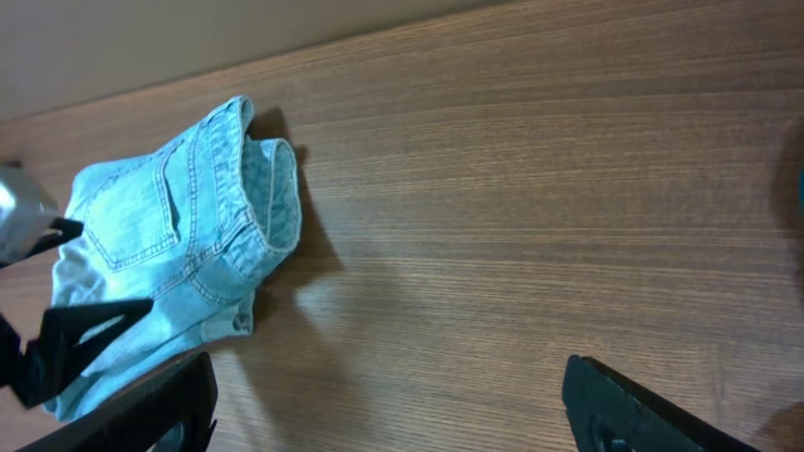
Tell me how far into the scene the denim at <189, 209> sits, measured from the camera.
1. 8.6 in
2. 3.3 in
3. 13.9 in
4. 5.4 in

3

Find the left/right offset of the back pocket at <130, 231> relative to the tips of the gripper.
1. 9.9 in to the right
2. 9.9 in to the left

2

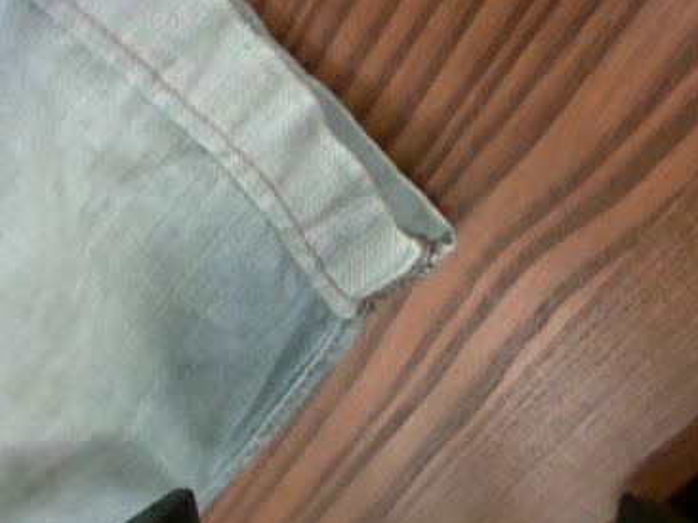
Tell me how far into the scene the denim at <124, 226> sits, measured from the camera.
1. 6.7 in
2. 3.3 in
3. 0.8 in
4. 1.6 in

1

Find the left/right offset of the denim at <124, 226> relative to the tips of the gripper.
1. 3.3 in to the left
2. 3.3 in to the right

1

